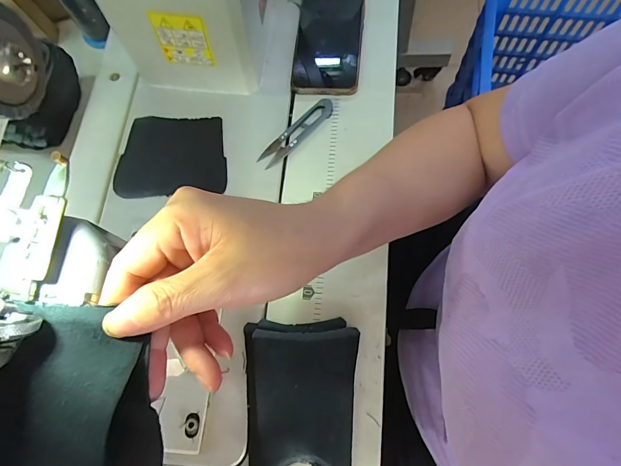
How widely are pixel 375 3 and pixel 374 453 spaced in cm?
47.6

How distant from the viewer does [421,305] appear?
0.409 m

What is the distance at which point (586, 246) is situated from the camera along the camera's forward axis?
17.2 cm

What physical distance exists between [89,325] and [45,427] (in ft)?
0.142

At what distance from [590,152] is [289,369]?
270mm

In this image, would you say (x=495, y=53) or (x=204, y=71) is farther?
(x=495, y=53)

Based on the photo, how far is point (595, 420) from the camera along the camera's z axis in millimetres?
154

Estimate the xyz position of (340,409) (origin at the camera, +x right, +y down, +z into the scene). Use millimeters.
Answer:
(26, 154, 317)

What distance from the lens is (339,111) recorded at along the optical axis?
15.98 inches

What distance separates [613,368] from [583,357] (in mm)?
11

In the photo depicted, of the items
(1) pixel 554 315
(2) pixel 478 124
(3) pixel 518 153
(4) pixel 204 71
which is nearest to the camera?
(1) pixel 554 315

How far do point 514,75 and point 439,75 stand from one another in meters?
0.397

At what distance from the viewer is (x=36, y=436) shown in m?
0.154

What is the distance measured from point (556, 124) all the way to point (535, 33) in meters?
0.716

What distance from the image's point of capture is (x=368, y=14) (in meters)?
0.430

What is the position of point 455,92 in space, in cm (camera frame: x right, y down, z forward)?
(34.1, -33.1, 85.3)

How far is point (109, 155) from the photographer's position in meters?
0.389

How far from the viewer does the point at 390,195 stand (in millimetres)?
235

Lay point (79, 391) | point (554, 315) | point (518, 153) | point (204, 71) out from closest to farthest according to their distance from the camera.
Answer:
1. point (79, 391)
2. point (554, 315)
3. point (518, 153)
4. point (204, 71)

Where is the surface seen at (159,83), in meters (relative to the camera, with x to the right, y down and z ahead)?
(-0.168, -0.166, 0.405)

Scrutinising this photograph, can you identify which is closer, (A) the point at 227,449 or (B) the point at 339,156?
(A) the point at 227,449

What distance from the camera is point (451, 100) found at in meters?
0.886
